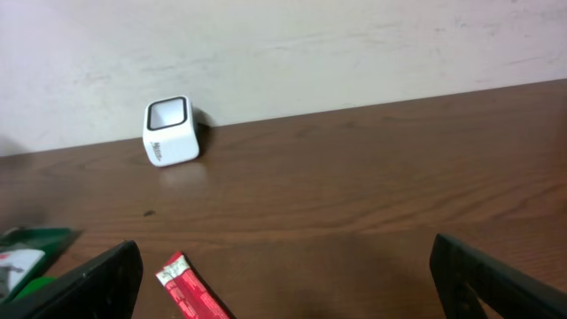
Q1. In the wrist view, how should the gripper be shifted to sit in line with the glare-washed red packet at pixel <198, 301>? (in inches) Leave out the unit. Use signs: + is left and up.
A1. +3, -6

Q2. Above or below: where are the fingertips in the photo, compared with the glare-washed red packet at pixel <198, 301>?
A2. above

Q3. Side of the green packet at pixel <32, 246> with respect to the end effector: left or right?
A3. left

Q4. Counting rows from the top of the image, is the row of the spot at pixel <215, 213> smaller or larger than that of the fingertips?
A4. smaller

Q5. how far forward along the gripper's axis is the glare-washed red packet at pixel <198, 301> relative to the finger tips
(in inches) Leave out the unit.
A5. 4

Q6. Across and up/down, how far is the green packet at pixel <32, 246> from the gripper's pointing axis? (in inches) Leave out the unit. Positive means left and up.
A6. +12, -7

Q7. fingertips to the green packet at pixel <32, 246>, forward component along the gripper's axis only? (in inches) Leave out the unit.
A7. 8

